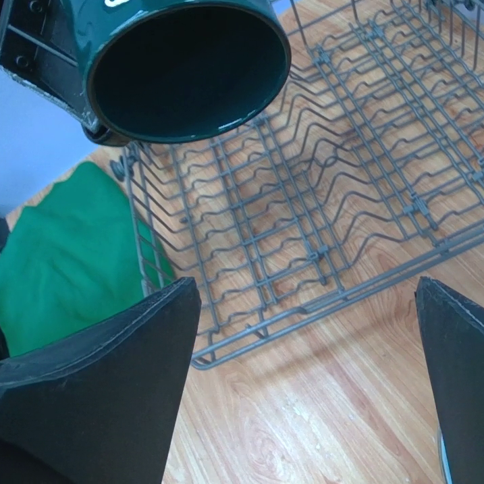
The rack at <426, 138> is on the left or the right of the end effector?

Right.

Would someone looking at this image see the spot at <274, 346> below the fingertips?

Yes.

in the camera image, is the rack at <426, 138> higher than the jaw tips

Yes.

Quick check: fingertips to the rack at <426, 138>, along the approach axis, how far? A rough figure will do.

35 centimetres.

